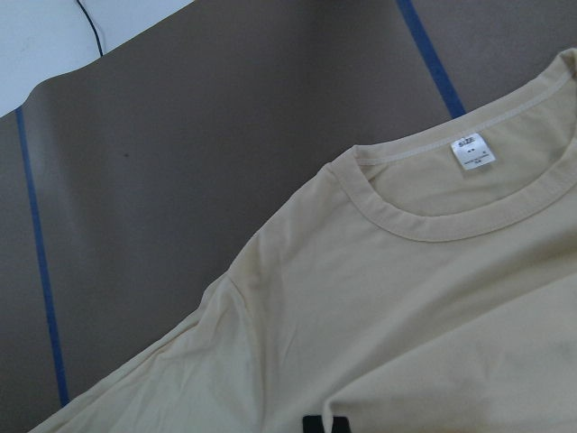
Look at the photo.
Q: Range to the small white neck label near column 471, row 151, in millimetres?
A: About 288 millimetres
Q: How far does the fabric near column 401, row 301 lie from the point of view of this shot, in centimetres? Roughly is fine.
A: About 28 centimetres
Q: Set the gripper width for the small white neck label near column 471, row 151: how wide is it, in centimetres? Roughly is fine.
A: About 2 centimetres
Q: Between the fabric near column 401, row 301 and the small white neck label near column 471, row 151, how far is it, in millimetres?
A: About 115 millimetres
